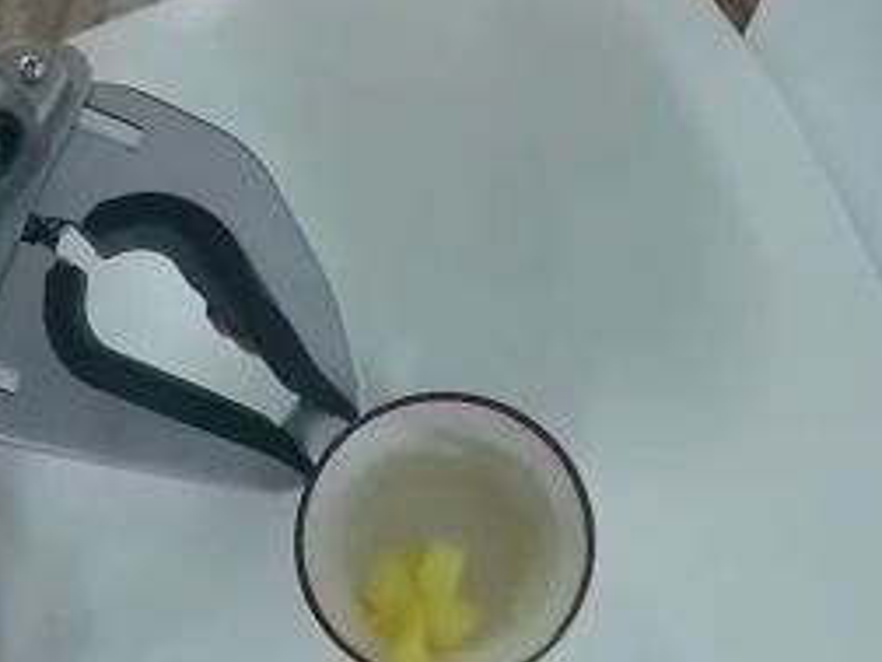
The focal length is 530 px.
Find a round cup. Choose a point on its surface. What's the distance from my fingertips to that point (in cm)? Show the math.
Where the fingertips would meet: at (375, 660), depth ≈ 10.7 cm
Round cup: at (470, 471), depth ≈ 14.5 cm
Forward = object depth - fingertip depth = 14.5 - 10.7 = 3.8 cm
Right of the fingertips ≈ 2.4 cm
Down from the fingertips ≈ -3.7 cm
Total distance = √(forward² + right² + down²) = √(3.8² + 2.4² + (-3.7)²) = 5.8 cm
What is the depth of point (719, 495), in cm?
21.7
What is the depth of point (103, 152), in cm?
11.0
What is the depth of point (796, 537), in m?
0.208
